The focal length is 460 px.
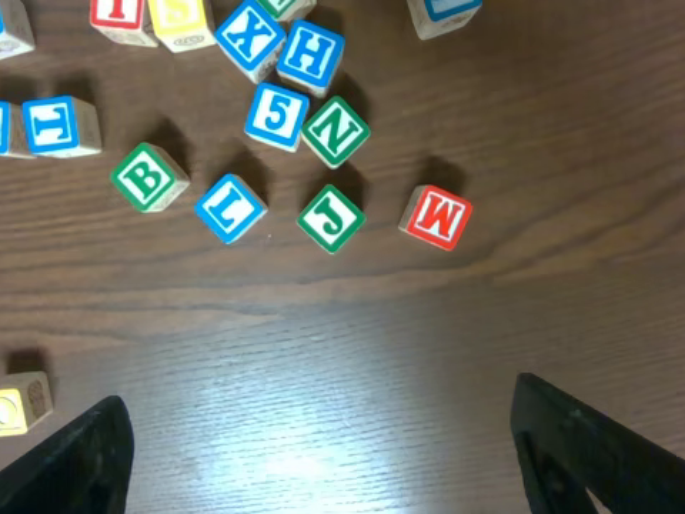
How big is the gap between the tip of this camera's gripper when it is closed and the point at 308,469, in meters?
0.252

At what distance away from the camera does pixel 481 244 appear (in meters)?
0.306

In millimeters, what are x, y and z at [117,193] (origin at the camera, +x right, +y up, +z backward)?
(-147, 41, -291)

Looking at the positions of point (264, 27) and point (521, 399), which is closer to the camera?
point (521, 399)

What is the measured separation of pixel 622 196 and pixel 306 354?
0.745 feet

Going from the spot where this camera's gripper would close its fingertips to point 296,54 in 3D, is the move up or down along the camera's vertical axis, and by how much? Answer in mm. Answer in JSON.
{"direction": "up", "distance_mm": 147}

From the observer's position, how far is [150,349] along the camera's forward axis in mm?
304

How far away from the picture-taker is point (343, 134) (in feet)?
0.862

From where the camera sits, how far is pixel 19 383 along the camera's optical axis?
0.281 metres

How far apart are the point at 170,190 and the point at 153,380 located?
13.3cm

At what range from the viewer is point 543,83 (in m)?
0.295

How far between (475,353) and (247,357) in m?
0.152

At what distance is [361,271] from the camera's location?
0.998 feet

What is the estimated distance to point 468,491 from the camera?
0.326 metres

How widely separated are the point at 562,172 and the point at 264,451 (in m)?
0.270

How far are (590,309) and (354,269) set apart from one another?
0.156 metres

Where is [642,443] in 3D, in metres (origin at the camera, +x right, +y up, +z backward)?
(0.042, -0.026, -0.069)

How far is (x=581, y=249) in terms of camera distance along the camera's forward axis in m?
0.309

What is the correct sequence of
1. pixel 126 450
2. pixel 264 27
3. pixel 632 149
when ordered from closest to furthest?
pixel 126 450, pixel 264 27, pixel 632 149

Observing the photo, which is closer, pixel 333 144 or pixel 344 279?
pixel 333 144

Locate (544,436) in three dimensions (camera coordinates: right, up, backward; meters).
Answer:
(0.037, -0.033, -0.087)

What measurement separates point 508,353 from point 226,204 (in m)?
0.207

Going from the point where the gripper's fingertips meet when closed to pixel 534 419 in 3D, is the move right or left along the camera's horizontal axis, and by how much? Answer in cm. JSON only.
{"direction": "right", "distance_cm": 4.4}

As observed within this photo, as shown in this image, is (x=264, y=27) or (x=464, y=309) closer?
(x=264, y=27)

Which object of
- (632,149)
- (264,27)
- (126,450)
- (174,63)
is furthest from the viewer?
(632,149)

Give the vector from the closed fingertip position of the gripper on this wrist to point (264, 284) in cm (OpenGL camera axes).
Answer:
(-4.4, 1.6, -20.8)

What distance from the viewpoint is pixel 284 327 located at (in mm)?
306
